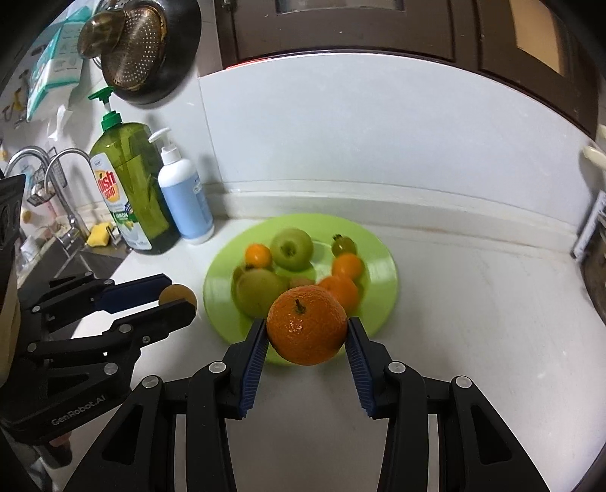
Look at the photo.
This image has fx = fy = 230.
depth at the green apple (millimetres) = 259
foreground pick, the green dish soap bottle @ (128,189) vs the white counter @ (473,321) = white counter
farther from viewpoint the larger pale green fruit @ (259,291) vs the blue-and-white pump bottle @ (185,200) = blue-and-white pump bottle
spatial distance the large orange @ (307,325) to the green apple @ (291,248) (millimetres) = 164
